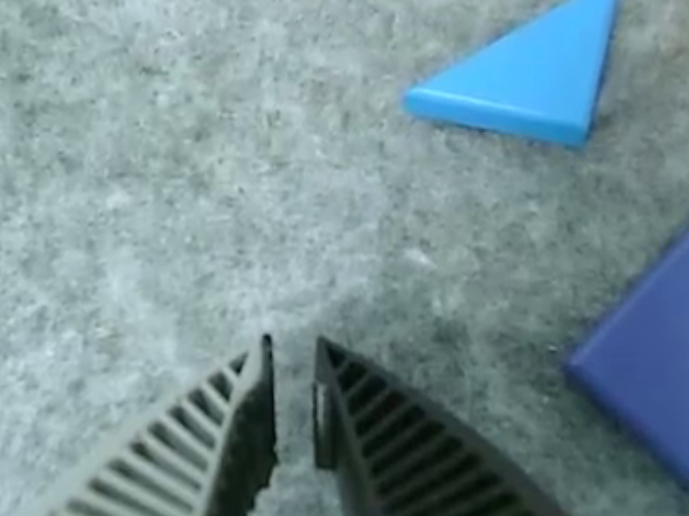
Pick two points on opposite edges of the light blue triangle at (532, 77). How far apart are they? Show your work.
Real size ≈ 2.4 cm
Endpoints: (508, 34), (570, 144)
Size in pixels = √((570 - 508)² + (144 - 34)²) = 126 px
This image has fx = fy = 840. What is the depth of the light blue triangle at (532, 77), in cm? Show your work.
Depth = focal length · real size / size in pixels = 840 · 2.4 / 126 = 16.0 cm
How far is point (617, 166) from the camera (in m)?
0.162
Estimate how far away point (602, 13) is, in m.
0.157
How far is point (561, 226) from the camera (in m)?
0.160
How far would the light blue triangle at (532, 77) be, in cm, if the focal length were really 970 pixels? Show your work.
Depth = focal length · real size / size in pixels = 970 · 2.4 / 126 = 18.5 cm
